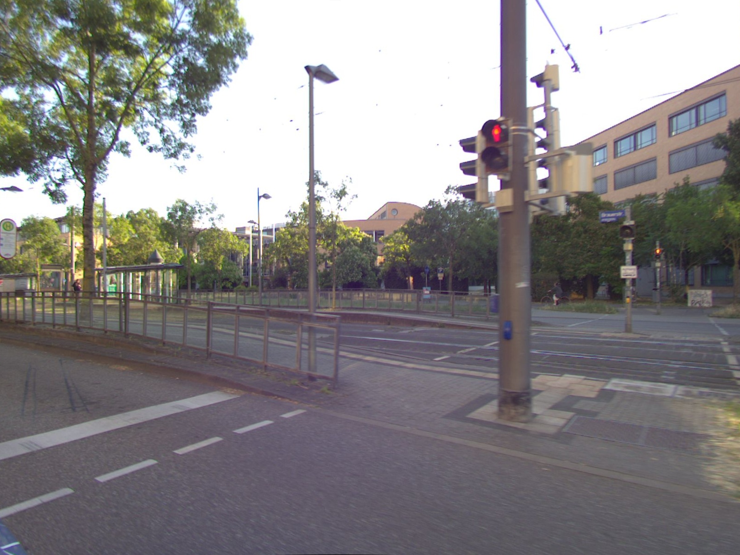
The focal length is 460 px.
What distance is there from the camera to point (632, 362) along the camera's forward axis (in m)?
8.51

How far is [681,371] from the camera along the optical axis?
7.68m

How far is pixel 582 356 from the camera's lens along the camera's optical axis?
9.35 m

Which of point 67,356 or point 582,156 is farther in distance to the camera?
point 67,356

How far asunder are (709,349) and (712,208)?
51.0 ft

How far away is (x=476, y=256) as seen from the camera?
31.5m

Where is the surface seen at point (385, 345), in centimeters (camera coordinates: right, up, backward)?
(36, -157, -1099)

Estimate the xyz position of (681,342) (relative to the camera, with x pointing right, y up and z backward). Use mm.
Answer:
(7393, -1519, -11558)

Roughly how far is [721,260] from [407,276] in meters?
24.0

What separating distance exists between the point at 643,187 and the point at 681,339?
43.9 meters

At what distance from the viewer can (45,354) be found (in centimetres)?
995

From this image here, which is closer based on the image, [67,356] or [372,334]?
[67,356]

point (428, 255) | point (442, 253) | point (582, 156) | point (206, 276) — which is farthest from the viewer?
point (206, 276)

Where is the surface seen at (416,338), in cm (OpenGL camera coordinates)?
(125, -162, -1279)

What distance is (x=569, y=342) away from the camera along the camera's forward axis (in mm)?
11679

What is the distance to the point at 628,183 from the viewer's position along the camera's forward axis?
51793 millimetres

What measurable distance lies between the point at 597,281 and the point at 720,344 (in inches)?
1127

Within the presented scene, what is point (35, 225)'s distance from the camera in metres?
41.2

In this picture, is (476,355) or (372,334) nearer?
(476,355)

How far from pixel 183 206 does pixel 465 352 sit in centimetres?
2227

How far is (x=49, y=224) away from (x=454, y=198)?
37.2 m

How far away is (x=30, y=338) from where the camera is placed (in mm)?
11762

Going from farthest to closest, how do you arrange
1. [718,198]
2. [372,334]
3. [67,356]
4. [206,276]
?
[206,276] > [718,198] > [372,334] > [67,356]
